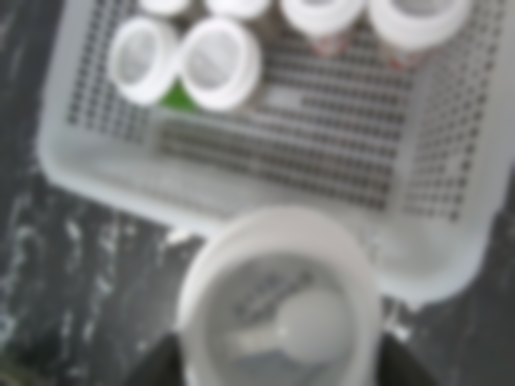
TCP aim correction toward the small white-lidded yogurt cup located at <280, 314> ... 0 mm to the left, then 18 mm up
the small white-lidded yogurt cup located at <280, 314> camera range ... 84 mm
